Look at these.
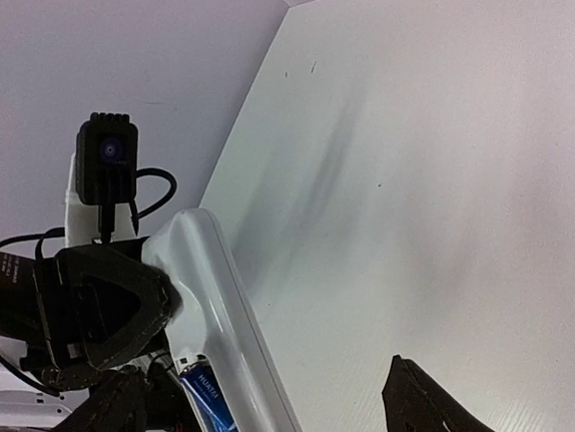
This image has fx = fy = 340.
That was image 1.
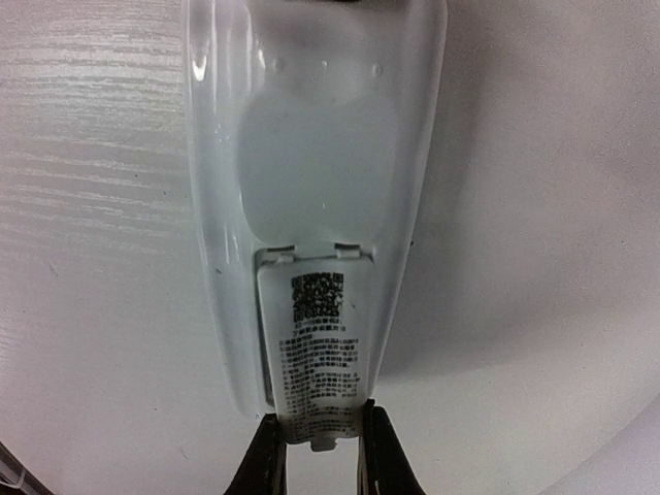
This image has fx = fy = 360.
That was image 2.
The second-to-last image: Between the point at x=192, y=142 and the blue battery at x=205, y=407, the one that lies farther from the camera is the point at x=192, y=142.
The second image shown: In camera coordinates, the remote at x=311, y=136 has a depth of 6.0 cm.
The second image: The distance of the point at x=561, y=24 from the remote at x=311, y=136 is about 7.8 cm.
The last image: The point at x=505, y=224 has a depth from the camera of 10.1 cm.
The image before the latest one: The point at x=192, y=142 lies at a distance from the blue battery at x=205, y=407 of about 57.1 cm.
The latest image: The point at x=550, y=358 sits 15.5 cm from the camera.
